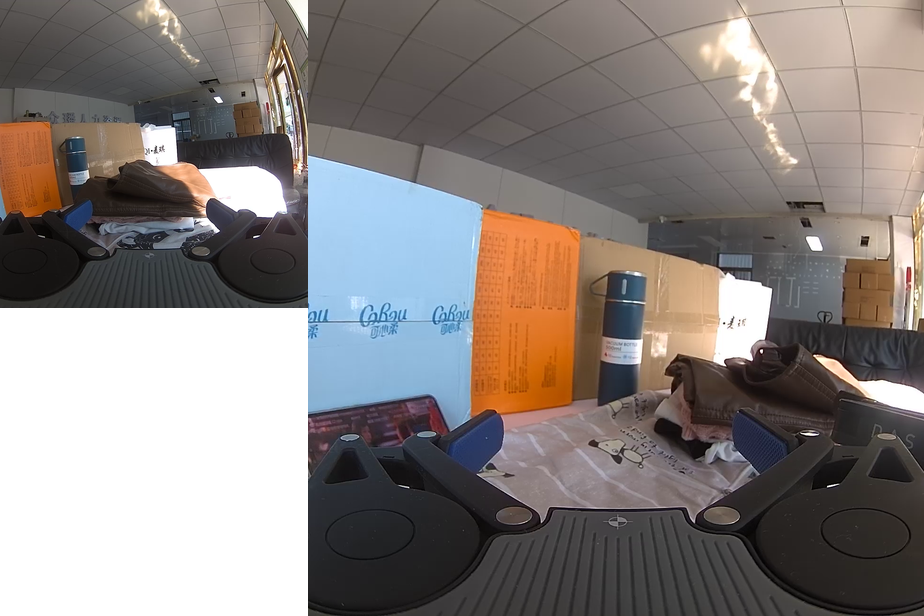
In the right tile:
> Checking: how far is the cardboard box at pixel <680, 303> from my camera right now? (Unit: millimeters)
It's roughly 722 mm from the lens.
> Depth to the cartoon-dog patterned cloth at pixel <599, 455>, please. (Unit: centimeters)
I'd estimate 31 cm.
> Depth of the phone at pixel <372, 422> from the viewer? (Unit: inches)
Roughly 10 in.
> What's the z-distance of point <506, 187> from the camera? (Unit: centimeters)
About 422 cm.
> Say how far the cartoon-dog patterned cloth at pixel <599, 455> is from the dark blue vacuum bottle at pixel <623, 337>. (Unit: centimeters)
24 cm
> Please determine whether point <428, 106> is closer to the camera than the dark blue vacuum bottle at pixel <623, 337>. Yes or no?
No
